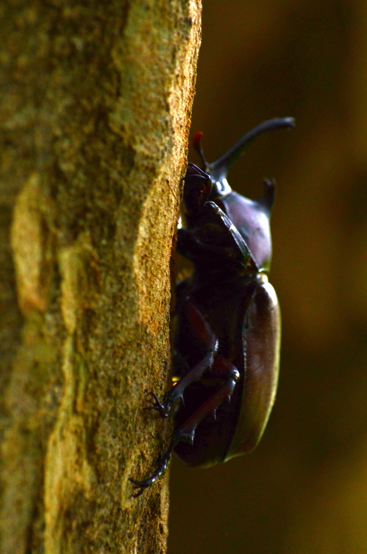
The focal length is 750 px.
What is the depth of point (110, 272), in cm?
7.5
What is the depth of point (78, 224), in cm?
7.2
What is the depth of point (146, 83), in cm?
7.5
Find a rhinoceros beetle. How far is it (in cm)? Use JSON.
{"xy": [222, 317], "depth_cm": 10.5}
